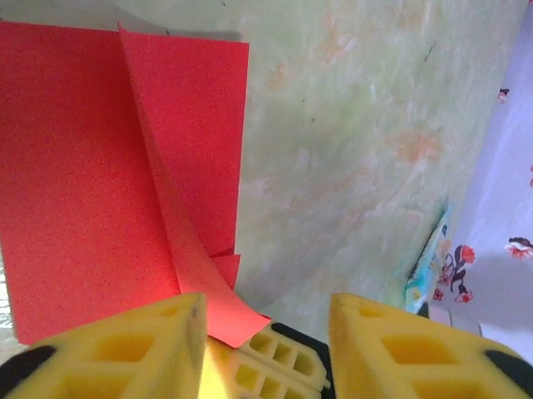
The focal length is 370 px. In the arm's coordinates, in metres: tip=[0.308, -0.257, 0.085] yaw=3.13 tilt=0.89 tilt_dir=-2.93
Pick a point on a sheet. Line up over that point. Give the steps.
Sheet: at (83, 162)
Going straight down, the gripper lands at: (125, 212)
Error right in the image ≈ -0.012 m
Error up in the image ≈ 0.022 m
Image right, in the arm's axes = (cos(yaw), sin(yaw)) = (cos(3.13), sin(3.13)) = (-1.000, 0.012)
Image up, in the arm's axes = (-sin(yaw), cos(yaw)) = (-0.012, -1.000)
Move = error right × image right + error up × image up = -0.012 × (-1.000, 0.012) + 0.022 × (-0.012, -1.000) = (0.012, -0.022) m
New position = tip + move = (0.308, -0.257) + (0.012, -0.022) = (0.320, -0.279) m
Length of the move = √(0.012² + (-0.022)²) = 0.025 m
Lined up before the move (within 0.02 m)? 0.025 ≥ 0.02, so no
